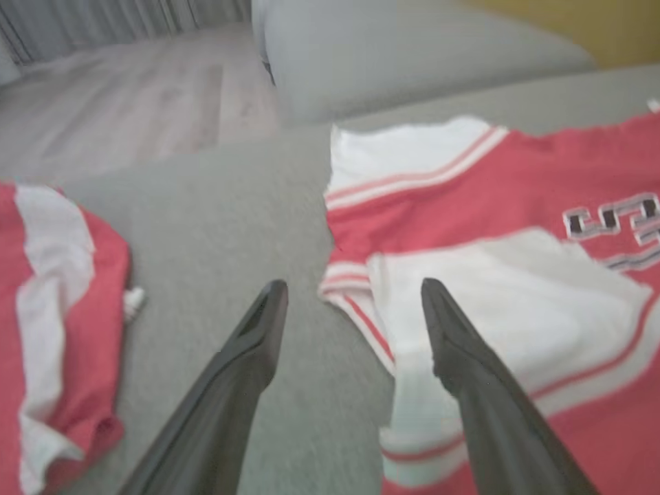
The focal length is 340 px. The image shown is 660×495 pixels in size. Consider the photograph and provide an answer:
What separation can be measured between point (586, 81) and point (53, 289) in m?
0.550

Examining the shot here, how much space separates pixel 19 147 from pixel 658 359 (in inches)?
81.31

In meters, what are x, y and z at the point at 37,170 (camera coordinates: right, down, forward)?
(-1.093, -0.287, 1.295)

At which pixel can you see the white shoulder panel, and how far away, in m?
(517, 322), 0.139 m

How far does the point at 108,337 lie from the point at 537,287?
218 mm

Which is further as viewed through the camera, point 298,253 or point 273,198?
point 273,198

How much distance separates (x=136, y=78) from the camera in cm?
205.2

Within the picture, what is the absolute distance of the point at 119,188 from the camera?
0.319 metres

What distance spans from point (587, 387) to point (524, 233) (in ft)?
0.301

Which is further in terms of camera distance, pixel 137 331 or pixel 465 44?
pixel 465 44

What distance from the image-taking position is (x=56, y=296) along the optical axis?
7.56 inches

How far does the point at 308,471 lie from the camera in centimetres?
13.0

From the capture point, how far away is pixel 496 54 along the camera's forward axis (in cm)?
56.3

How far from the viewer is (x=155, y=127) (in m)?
1.449

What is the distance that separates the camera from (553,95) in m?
0.349

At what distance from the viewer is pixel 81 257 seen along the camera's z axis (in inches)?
8.91

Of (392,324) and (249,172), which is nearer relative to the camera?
(392,324)

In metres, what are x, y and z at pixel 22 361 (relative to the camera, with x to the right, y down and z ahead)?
(-0.151, 0.056, 0.166)
